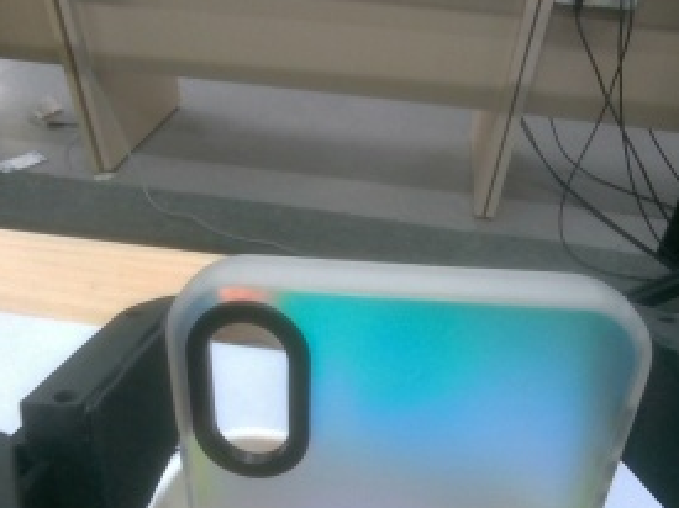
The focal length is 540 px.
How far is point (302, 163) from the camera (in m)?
1.795
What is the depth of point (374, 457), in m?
0.082
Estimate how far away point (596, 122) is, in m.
1.361
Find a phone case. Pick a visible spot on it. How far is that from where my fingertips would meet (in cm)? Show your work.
Where the fingertips would meet: at (383, 320), depth ≈ 11.2 cm
Phone case: at (465, 371), depth ≈ 7.6 cm
Ahead = object depth - fingertip depth = 7.6 - 11.2 = -3.6 cm
Right of the fingertips ≈ 0.9 cm
Down from the fingertips ≈ 0.5 cm
Total distance = sqrt(ahead^2 + right^2 + down^2) = sqrt((-3.6)^2 + 0.9^2 + 0.5^2) = 3.7 cm
